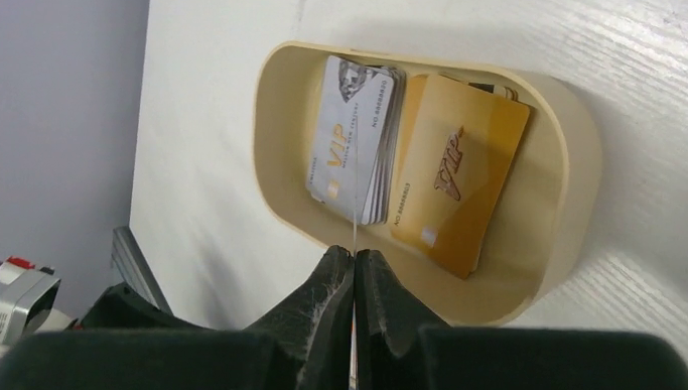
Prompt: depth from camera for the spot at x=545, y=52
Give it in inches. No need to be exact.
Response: 7 in

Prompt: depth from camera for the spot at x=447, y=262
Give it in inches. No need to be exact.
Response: 8 in

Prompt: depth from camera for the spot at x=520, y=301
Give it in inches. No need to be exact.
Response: 7 in

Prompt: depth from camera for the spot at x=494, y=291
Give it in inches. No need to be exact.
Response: 7 in

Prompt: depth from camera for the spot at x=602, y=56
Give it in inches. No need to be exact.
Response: 6 in

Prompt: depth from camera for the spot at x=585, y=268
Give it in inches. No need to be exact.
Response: 7 in

